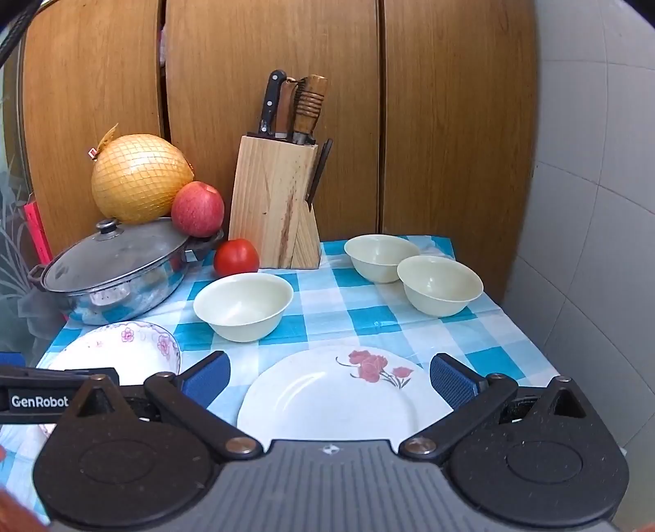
### closest to cam between the point at column 589, row 253 and the point at column 522, row 132?
the point at column 589, row 253

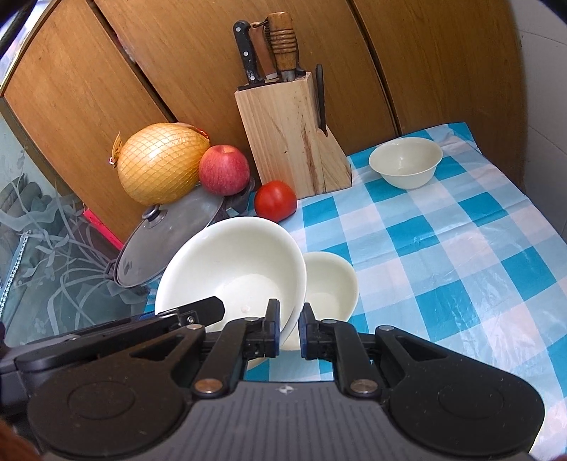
### closest to cam between the point at column 471, row 95 and the point at column 288, row 280?
the point at column 288, row 280

